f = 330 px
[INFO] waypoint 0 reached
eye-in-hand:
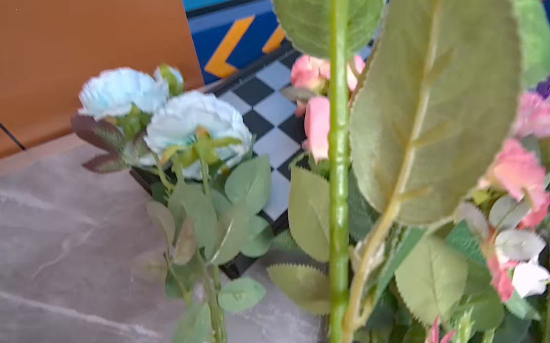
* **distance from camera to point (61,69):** 377 millimetres
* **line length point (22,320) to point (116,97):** 178 millimetres
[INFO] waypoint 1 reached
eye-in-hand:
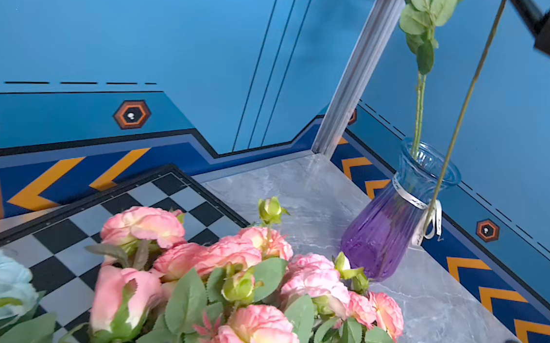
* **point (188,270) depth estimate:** 342 millimetres
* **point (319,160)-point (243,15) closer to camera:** point (243,15)
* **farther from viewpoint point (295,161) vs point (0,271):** point (295,161)
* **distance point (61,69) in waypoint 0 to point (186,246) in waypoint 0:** 255 millimetres
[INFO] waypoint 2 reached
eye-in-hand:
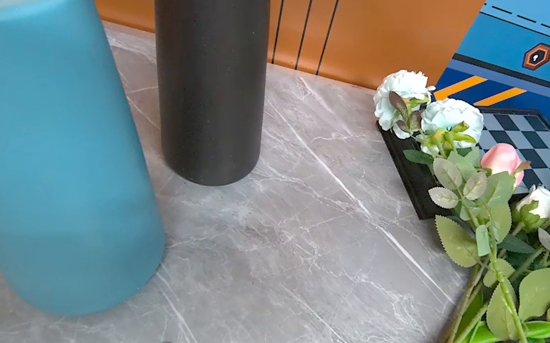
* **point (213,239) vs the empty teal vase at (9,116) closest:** the empty teal vase at (9,116)
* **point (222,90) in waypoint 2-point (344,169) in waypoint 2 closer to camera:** point (222,90) in waypoint 2
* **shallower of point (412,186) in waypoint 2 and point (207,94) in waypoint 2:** point (207,94) in waypoint 2
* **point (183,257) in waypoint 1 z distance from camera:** 354 millimetres
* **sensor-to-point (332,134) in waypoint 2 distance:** 432 millimetres
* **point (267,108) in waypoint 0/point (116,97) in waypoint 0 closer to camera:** point (116,97) in waypoint 0
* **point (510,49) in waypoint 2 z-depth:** 455 millimetres
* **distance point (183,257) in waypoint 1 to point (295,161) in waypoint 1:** 425 millimetres
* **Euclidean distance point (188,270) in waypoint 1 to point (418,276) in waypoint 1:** 442 millimetres
